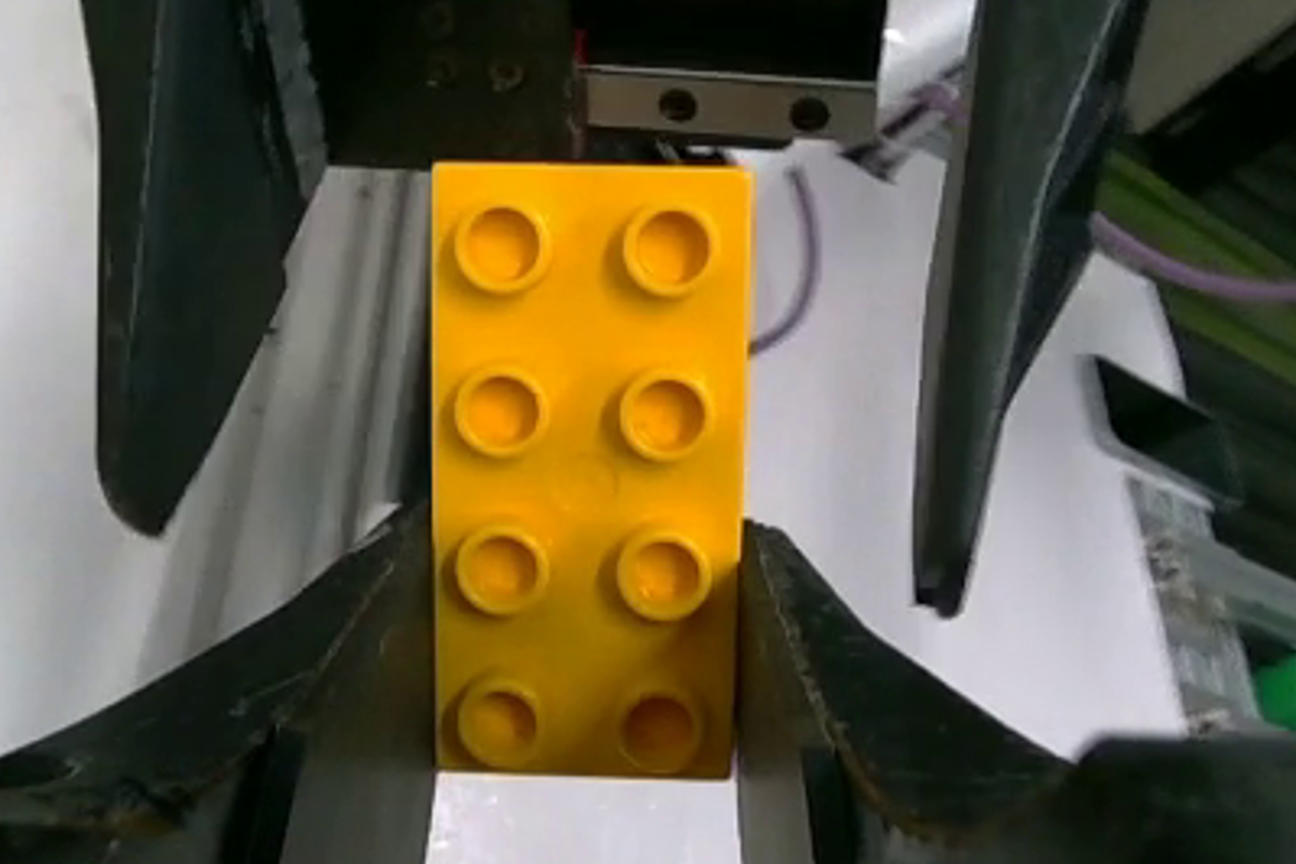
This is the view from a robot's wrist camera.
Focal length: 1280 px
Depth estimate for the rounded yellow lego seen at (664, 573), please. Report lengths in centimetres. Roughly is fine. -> Depth: 13 cm.
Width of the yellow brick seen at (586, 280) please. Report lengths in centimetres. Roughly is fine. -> I'd estimate 3 cm.
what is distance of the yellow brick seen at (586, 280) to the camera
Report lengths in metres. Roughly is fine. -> About 0.13 m from the camera.
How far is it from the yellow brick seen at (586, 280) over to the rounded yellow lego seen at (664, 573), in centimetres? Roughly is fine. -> roughly 3 cm
